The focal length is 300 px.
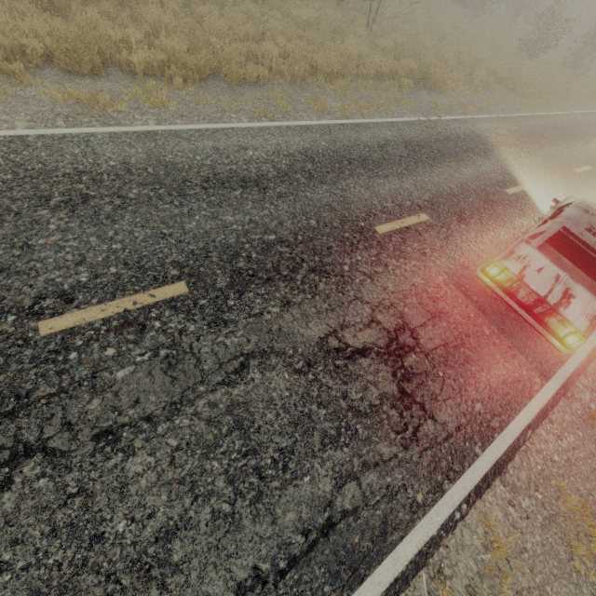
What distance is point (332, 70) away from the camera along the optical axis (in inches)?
368

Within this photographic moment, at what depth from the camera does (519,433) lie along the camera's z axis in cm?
409

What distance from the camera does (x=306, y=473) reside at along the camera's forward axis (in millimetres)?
3047

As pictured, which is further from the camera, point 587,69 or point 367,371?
point 587,69

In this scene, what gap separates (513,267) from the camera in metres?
4.54

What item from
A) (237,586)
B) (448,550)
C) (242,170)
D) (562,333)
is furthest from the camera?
(242,170)

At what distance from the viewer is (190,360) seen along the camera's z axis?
10.8 ft

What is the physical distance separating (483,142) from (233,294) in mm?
10138

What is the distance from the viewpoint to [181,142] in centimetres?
546

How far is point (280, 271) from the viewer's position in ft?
14.1

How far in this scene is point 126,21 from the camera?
7.41 m

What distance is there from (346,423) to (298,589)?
1483mm

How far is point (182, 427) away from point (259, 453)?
2.62 feet

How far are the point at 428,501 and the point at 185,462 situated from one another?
2628 millimetres

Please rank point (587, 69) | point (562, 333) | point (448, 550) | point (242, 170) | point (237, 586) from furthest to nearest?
point (587, 69), point (242, 170), point (562, 333), point (448, 550), point (237, 586)

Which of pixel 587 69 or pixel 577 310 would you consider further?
pixel 587 69

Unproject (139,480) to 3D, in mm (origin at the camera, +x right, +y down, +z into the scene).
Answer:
(-1400, 1613, 2627)

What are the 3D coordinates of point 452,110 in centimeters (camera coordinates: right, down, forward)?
(575, -701, 1112)

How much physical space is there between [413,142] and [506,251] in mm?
4808

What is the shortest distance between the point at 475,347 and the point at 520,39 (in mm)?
27183

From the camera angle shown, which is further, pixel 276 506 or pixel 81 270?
pixel 81 270

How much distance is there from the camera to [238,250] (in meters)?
4.32

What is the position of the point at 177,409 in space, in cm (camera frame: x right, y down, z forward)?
(-121, 112, 300)
